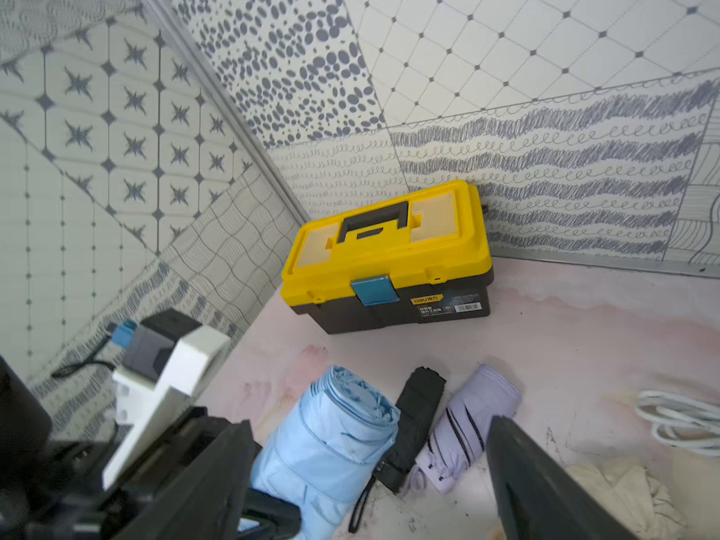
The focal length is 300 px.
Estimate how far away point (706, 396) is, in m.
0.352
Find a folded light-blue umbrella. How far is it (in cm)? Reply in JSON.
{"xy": [327, 443], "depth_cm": 17.4}
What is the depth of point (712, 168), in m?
0.371
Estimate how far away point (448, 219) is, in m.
0.456
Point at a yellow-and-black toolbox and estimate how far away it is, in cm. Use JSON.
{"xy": [388, 251], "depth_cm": 46.4}
